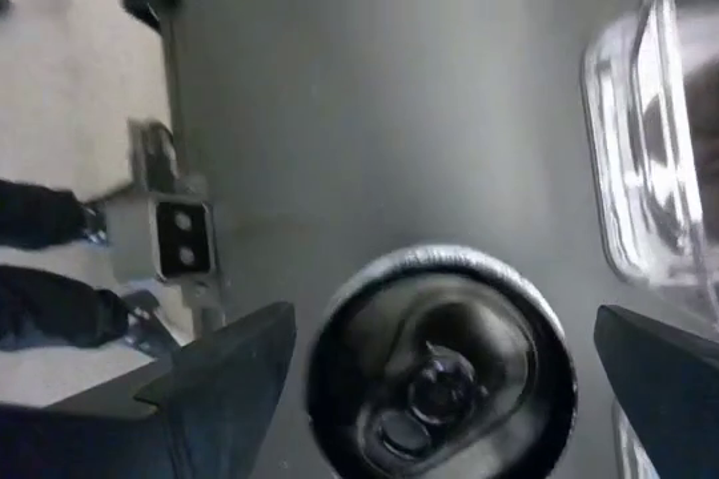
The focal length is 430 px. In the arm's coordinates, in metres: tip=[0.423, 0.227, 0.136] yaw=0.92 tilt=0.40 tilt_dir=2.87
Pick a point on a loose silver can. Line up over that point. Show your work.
Loose silver can: pixel (437, 359)
Going straight down, the gripper lands at: (448, 314)
Gap right in the picture ~ -0.001 m
Gap up in the picture ~ -0.006 m
Picture right, in the arm's axes = (cos(yaw), sin(yaw)) = (cos(0.92), sin(0.92)) = (0.606, 0.796)
Picture up, in the arm's axes = (-sin(yaw), cos(yaw)) = (-0.796, 0.606)
Move = gap right * picture right + gap up * picture up = -0.001 * (0.606, 0.796) + (-0.006) * (-0.796, 0.606) = (0.004, -0.004) m
Target = tip + move = (0.423, 0.227) + (0.004, -0.004) = (0.427, 0.223) m
Length of the move = sqrt(0.004**2 + (-0.004)**2) = 0.006 m
Lined up to begin with (within 0.02 m)? 0.006 < 0.02, so yes
